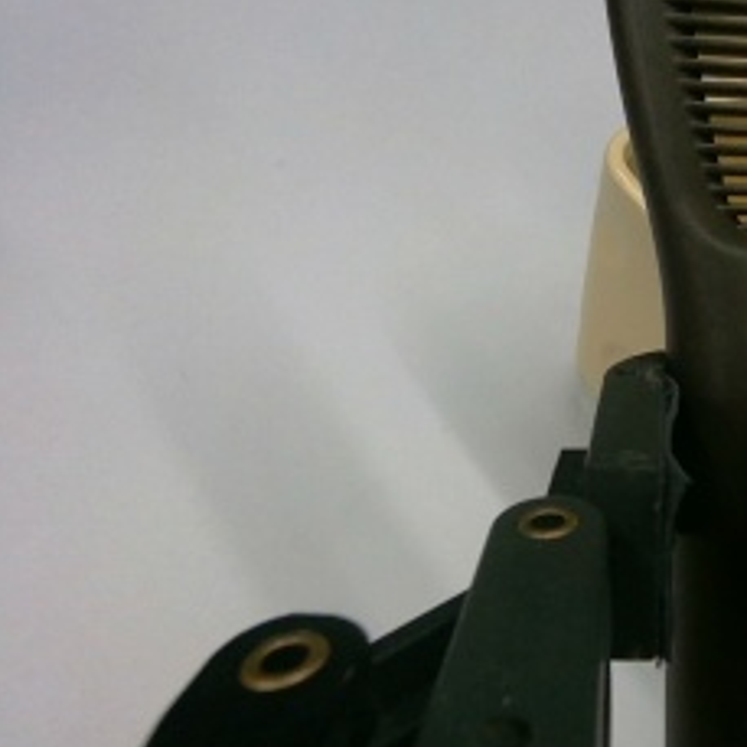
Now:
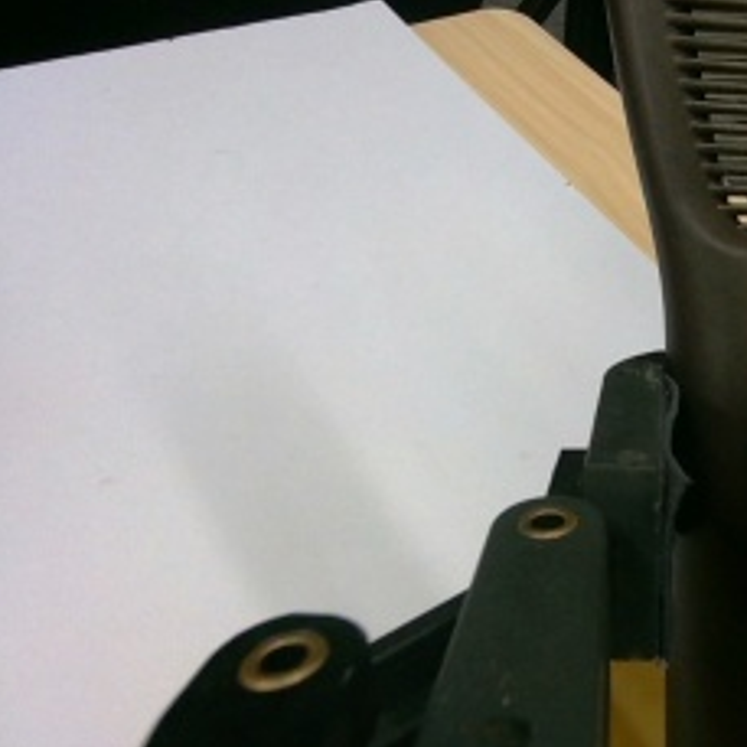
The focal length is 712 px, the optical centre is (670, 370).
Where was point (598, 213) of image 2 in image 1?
hidden
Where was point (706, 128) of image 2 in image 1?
moved
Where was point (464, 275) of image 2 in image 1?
[543, 56]
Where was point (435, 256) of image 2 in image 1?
[518, 40]
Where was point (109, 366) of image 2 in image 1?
[269, 91]
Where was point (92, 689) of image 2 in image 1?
[292, 285]
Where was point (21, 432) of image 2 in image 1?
[211, 127]
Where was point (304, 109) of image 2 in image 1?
out of view
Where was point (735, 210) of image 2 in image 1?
moved
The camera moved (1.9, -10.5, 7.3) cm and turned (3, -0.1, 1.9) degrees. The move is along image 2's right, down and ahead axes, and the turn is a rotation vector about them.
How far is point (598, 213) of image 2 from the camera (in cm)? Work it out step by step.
In image 1: hidden, so can't triangulate
Depth ~ 35.8 cm
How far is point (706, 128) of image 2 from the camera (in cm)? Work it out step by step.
In image 1: it moved, so can't triangulate
Depth ~ 9.4 cm
